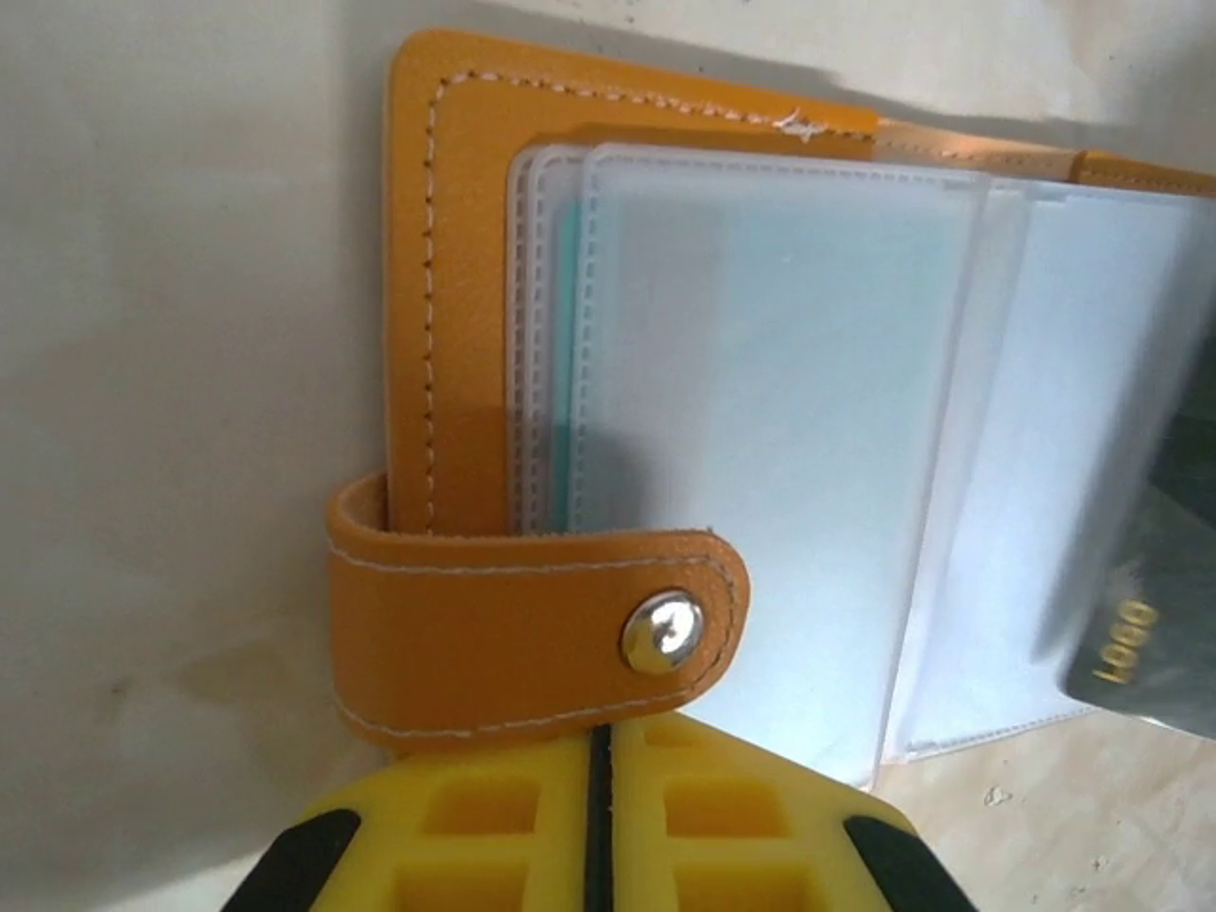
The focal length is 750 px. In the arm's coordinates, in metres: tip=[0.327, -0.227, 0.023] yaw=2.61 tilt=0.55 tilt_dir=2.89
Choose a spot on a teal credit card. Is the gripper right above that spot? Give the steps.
Teal credit card: at (567, 361)
Going straight down, the gripper lands at: (567, 697)
Gap right in the picture ~ -0.005 m
Gap up in the picture ~ 0.047 m
Picture right, in the arm's axes = (cos(yaw), sin(yaw)) = (cos(2.61), sin(2.61)) = (-0.862, 0.507)
Picture up, in the arm's axes = (-sin(yaw), cos(yaw)) = (-0.507, -0.862)
Move = gap right * picture right + gap up * picture up = -0.005 * (-0.862, 0.507) + 0.047 * (-0.507, -0.862) = (-0.020, -0.043) m
Target = tip + move = (0.327, -0.227) + (-0.020, -0.043) = (0.307, -0.270) m
Length of the move = sqrt((-0.020)**2 + (-0.043)**2) = 0.047 m
Lined up (within 0.02 m)? 0.047 >= 0.02, so no
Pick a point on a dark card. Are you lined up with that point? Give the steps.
Dark card: at (1140, 635)
Going straight down, the gripper lands at: (567, 697)
Gap right in the picture ~ 0.109 m
Gap up in the picture ~ -0.012 m (measured parallel to the ground, though from here the point appears above the landing spot)
Picture right, in the arm's axes = (cos(yaw), sin(yaw)) = (cos(2.61), sin(2.61)) = (-0.862, 0.507)
Picture up, in the arm's axes = (-sin(yaw), cos(yaw)) = (-0.507, -0.862)
Move = gap right * picture right + gap up * picture up = 0.109 * (-0.862, 0.507) + (-0.012) * (-0.507, -0.862) = (-0.088, 0.066) m
Target = tip + move = (0.327, -0.227) + (-0.088, 0.066) = (0.239, -0.161) m
Length of the move = sqrt((-0.088)**2 + 0.066**2) = 0.110 m
Lined up (within 0.02 m)? 0.110 >= 0.02, so no
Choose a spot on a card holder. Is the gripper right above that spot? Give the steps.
Card holder: at (445, 285)
Going straight down, the gripper lands at: (567, 697)
Gap right in the picture ~ -0.016 m
Gap up in the picture ~ 0.055 m
Picture right, in the arm's axes = (cos(yaw), sin(yaw)) = (cos(2.61), sin(2.61)) = (-0.862, 0.507)
Picture up, in the arm's axes = (-sin(yaw), cos(yaw)) = (-0.507, -0.862)
Move = gap right * picture right + gap up * picture up = -0.016 * (-0.862, 0.507) + 0.055 * (-0.507, -0.862) = (-0.014, -0.056) m
Target = tip + move = (0.327, -0.227) + (-0.014, -0.056) = (0.313, -0.283) m
Length of the move = sqrt((-0.014)**2 + (-0.056)**2) = 0.058 m
Lined up (within 0.02 m)? 0.058 >= 0.02, so no
